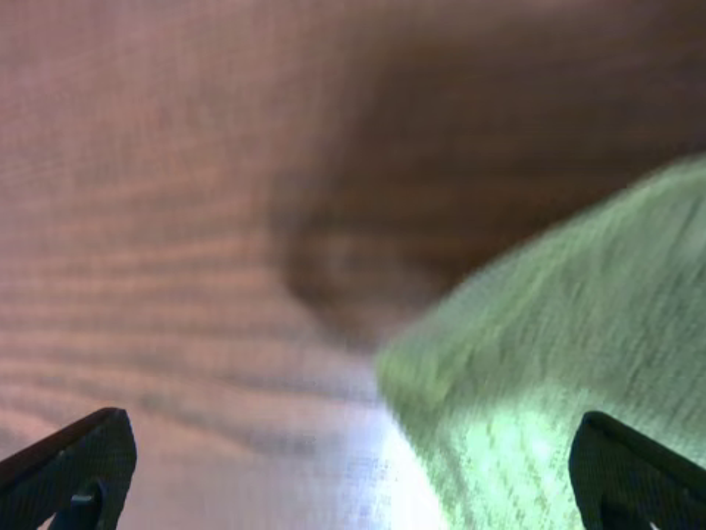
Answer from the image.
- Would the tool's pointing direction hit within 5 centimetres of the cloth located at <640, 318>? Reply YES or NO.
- NO
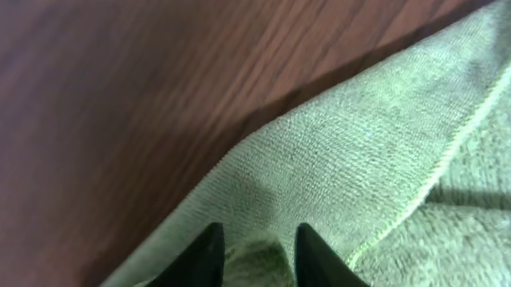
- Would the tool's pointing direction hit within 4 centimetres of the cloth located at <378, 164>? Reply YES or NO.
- NO
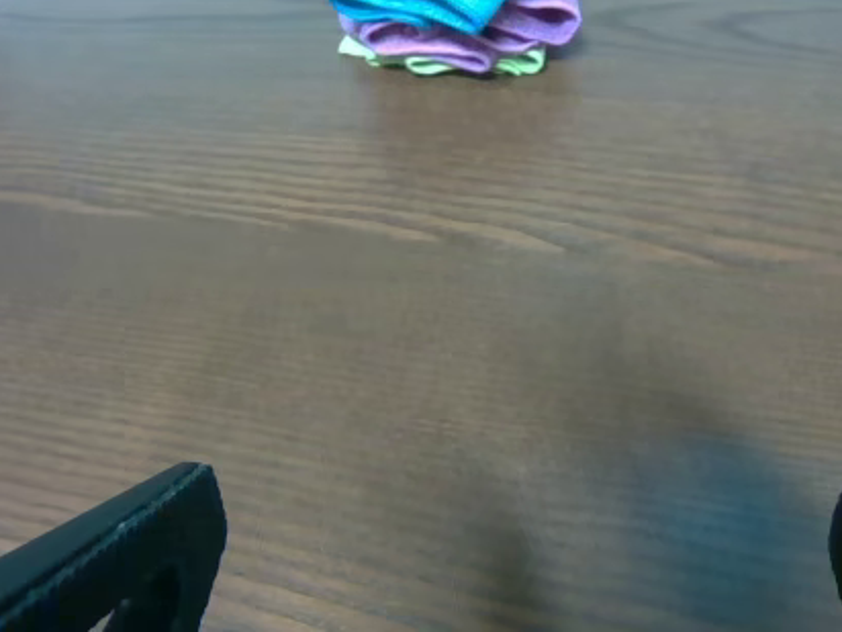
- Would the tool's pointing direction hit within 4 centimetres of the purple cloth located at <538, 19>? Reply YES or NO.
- YES
